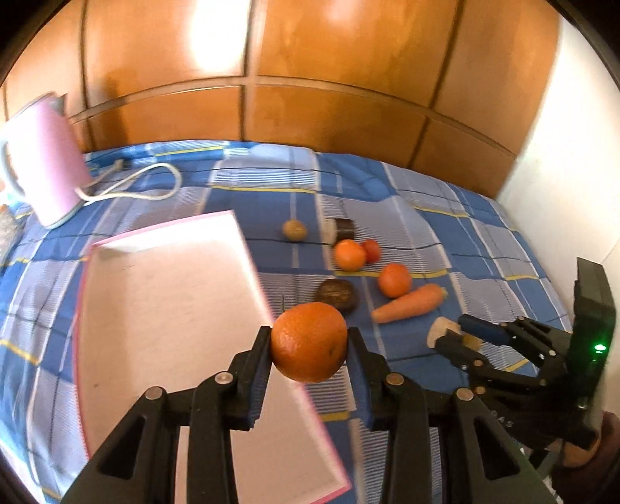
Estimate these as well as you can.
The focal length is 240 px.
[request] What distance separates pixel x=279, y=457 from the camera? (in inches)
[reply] ~5.5in
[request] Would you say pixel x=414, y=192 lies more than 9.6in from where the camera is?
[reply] Yes
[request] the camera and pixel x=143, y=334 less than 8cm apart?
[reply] No
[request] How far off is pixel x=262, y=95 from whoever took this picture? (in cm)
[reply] ~35.5cm
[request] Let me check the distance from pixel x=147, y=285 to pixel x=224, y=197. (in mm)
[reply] ~176mm
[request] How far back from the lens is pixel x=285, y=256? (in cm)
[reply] ~27.6cm
